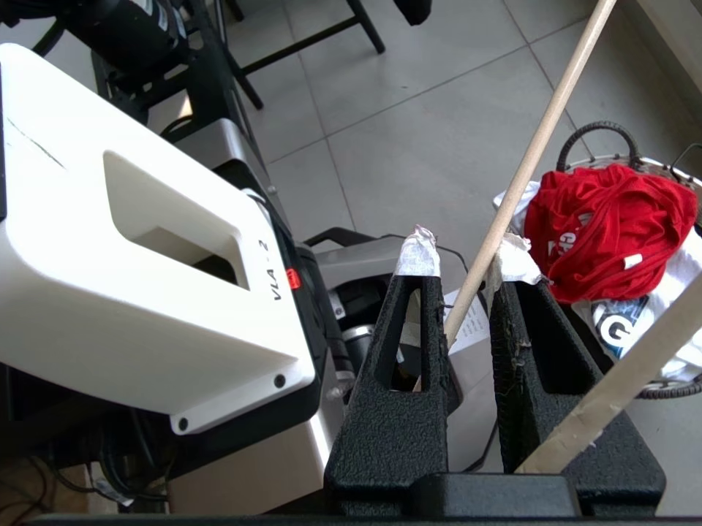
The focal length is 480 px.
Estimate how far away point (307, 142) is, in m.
1.437
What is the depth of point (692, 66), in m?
1.043
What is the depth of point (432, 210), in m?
1.253
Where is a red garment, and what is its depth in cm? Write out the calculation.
Location: (611, 214)
Endpoints: (607, 167), (615, 299)
Apparent size = √((615 − 607)² + (299 − 167)²) = 132 px
True size ≈ 19.8 cm
Distance from the camera = focal length × true size / apparent size = 480 × 19.8 / 132 = 72.0 cm
